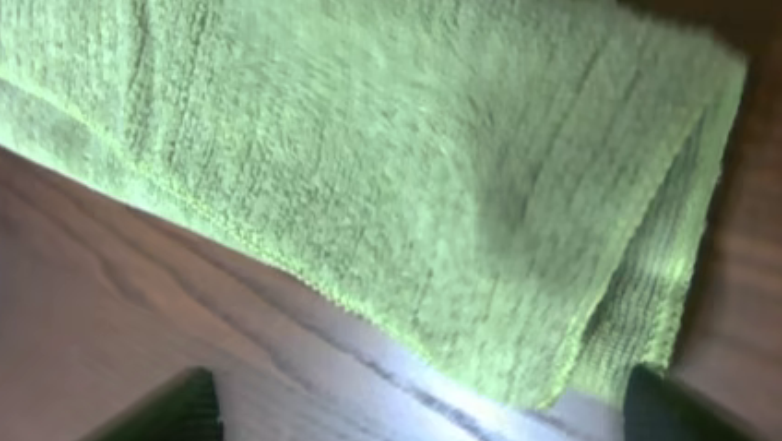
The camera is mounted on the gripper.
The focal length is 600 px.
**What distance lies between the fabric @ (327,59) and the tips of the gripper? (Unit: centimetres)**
~8.8 cm

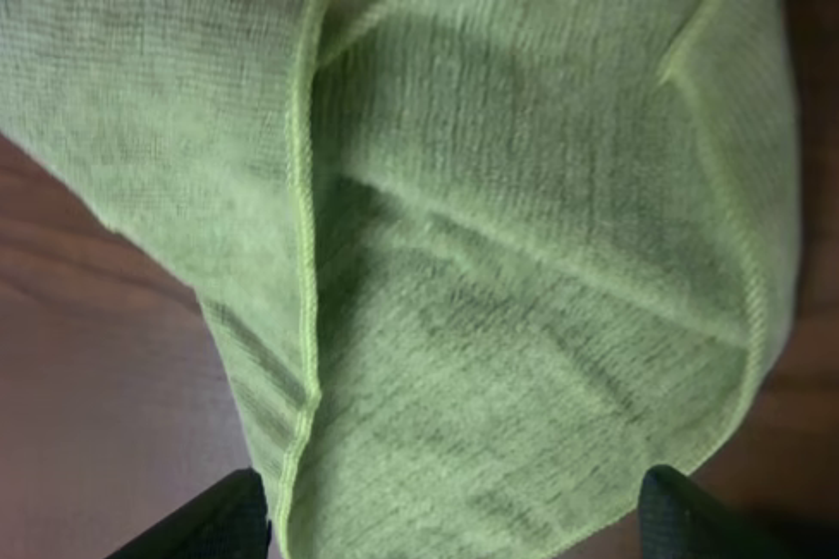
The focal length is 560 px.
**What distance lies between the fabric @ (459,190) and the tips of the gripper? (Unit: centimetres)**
~8.4 cm

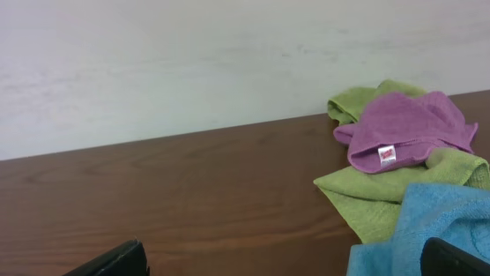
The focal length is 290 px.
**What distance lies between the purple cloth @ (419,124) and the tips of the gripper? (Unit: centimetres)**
~35.3 cm

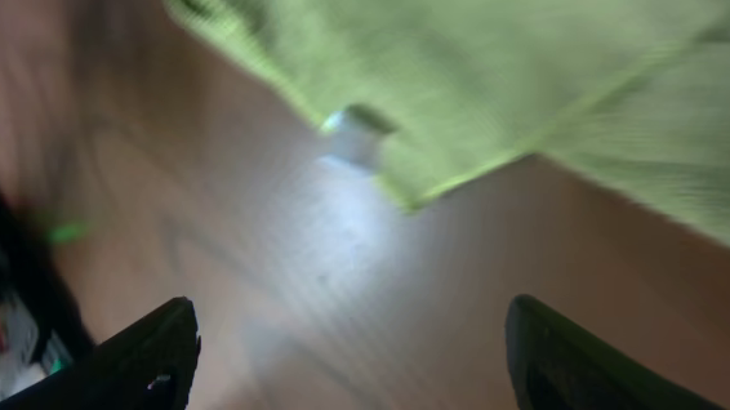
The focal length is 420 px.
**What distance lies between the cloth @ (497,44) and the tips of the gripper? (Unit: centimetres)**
~12.8 cm

